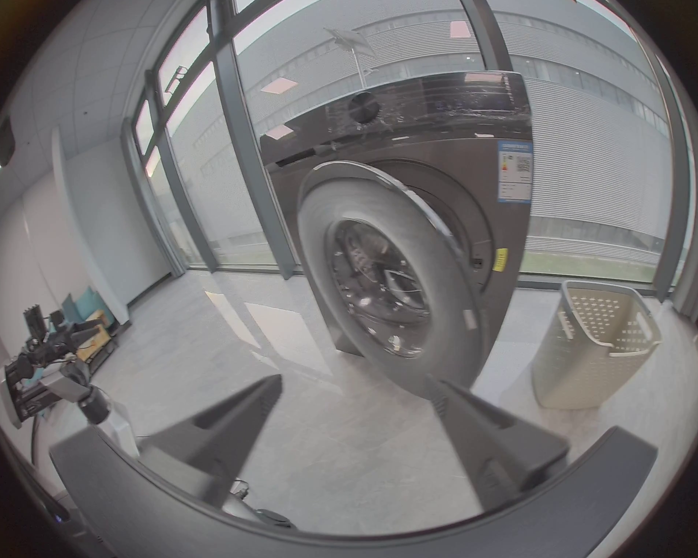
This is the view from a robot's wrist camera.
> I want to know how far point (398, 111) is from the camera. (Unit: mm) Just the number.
253
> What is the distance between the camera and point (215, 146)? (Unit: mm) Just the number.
1193
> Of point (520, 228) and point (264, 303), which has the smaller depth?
point (520, 228)
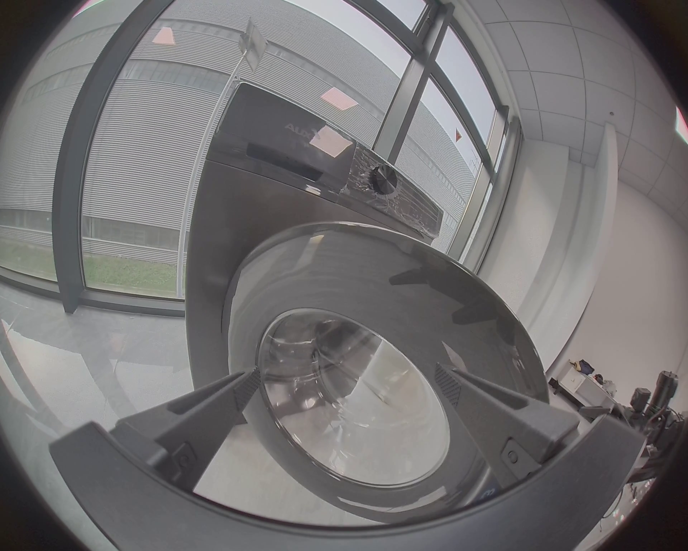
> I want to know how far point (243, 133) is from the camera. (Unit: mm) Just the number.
187
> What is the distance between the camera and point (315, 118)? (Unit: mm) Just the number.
234
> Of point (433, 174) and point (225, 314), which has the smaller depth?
point (225, 314)
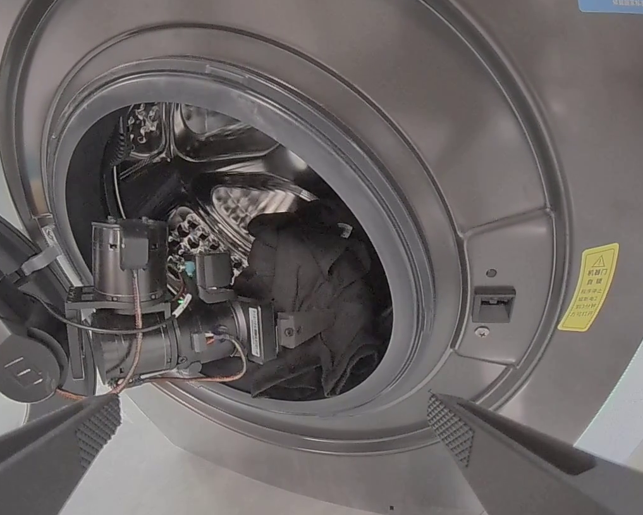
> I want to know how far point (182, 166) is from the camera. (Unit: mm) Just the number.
526
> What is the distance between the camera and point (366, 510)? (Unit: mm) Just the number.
456
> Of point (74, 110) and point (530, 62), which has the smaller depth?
point (530, 62)
